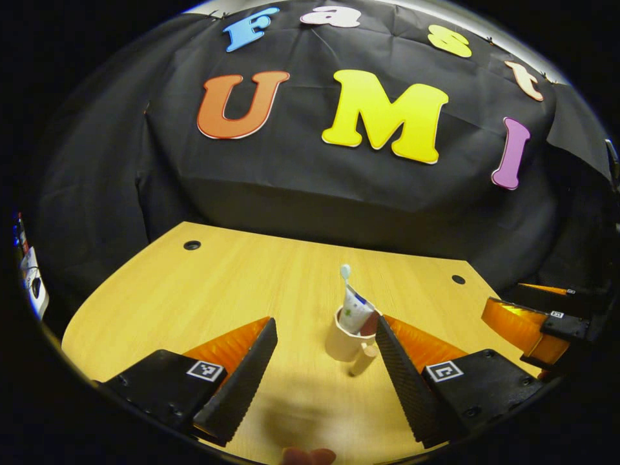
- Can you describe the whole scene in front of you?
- A light wooden table stands before a black cloth backdrop decorated with colourful letters spelling "Fast UMI". On the table is a pale cup with a handle, holding a toothbrush and what looks like a toothpaste tube. My black and orange gripper fingers reach in from the lower part of the view, on either side of the cup, and another orange gripper finger is visible at the right.
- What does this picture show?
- It shows a gripper reaching toward a pale cup with a toothbrush and what looks like a toothpaste tube in it, on a wooden table in front of a black cloth with colourful letters.
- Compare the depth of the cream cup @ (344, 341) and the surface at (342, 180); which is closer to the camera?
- the cream cup @ (344, 341)
